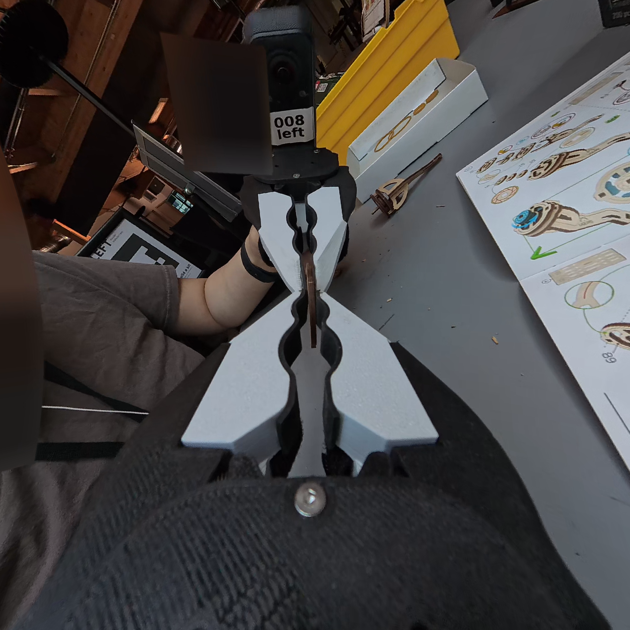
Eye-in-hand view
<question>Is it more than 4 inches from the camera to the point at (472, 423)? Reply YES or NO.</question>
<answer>NO.</answer>
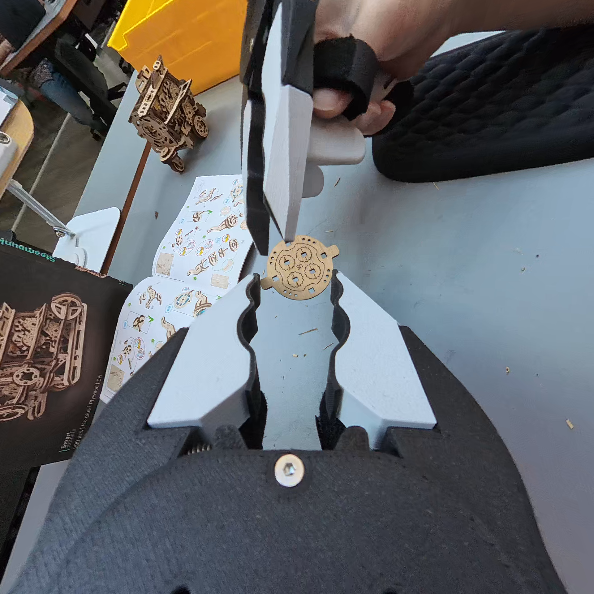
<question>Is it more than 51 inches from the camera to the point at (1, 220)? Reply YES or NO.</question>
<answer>YES.</answer>
